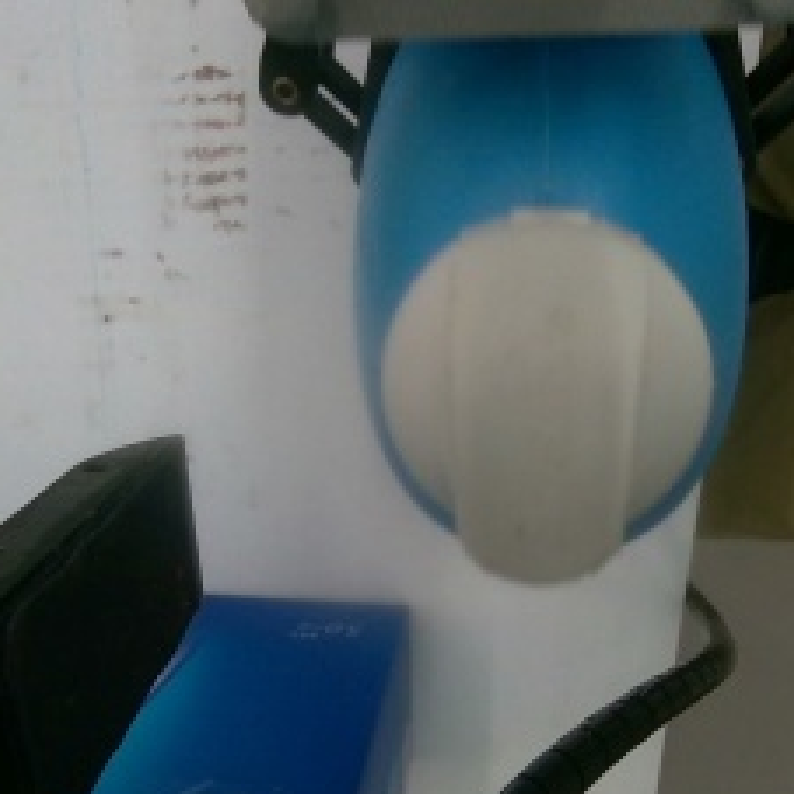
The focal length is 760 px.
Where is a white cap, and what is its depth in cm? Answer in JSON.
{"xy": [547, 348], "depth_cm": 7.3}
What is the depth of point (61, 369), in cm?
37.8
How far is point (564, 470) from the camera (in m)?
0.075
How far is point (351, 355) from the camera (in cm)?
36.6
